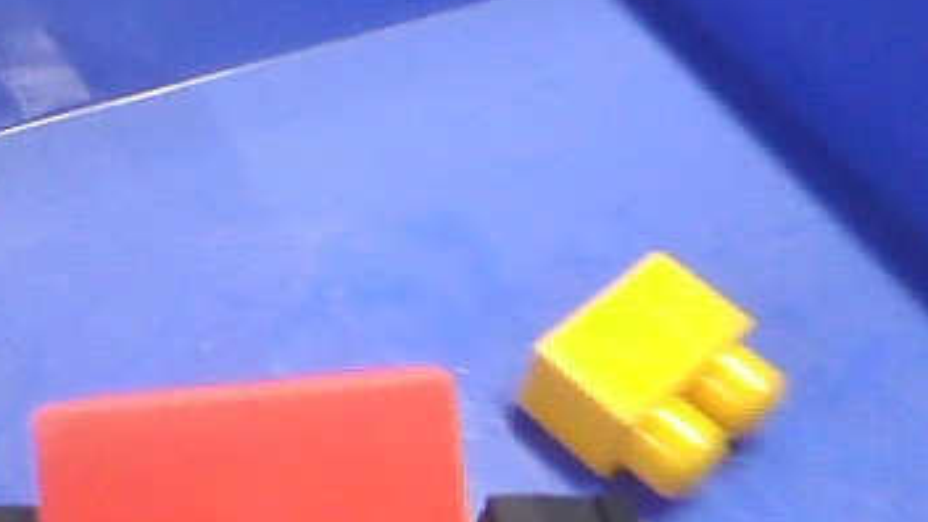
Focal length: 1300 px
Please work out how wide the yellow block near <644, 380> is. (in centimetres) 6.9 centimetres.
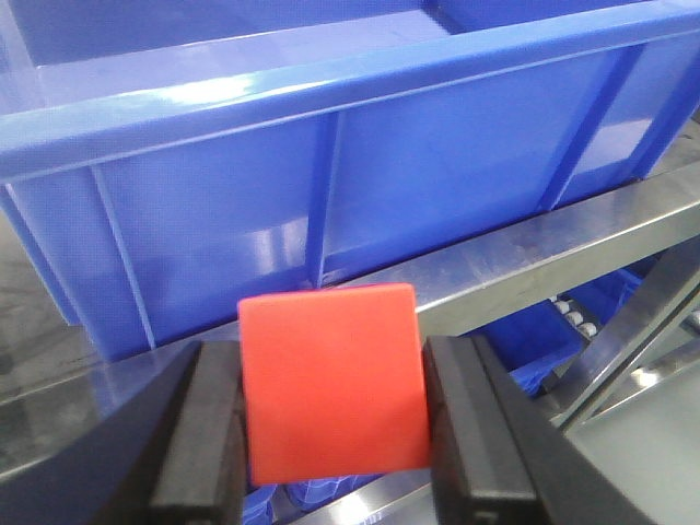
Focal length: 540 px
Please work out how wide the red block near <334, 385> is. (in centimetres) 3.4 centimetres.
